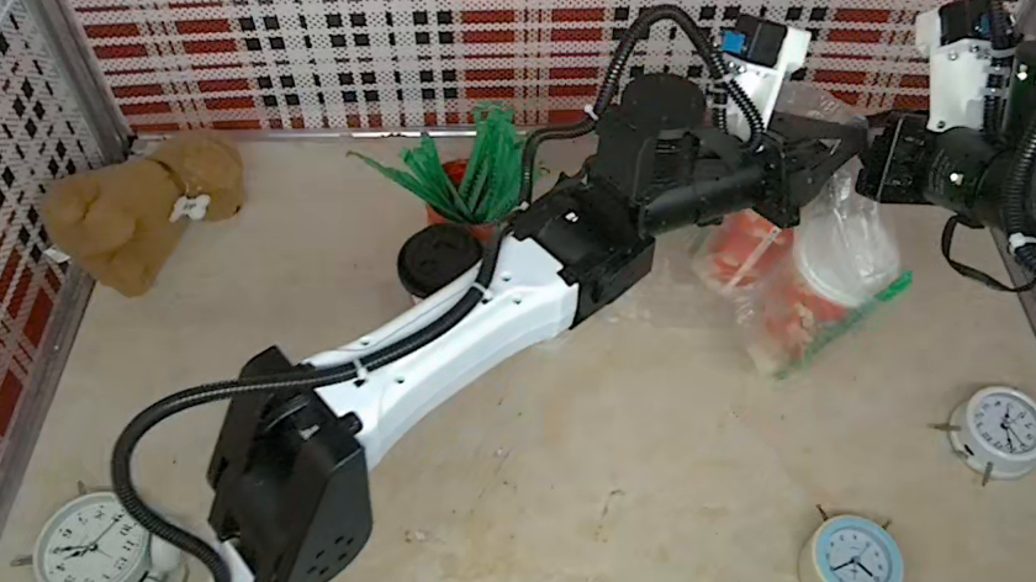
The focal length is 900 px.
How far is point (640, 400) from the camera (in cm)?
98.5
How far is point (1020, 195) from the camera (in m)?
0.521
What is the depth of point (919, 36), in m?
0.646
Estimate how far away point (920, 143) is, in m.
0.634
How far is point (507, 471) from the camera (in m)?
0.937
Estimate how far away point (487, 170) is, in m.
0.993
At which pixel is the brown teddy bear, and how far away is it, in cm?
(120, 220), 98.5 cm
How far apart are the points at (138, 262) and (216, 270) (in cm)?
8.7
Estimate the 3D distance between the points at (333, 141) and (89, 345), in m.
0.420
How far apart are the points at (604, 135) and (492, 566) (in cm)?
48.9
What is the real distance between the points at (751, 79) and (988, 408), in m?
0.518
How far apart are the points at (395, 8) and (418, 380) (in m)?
0.704
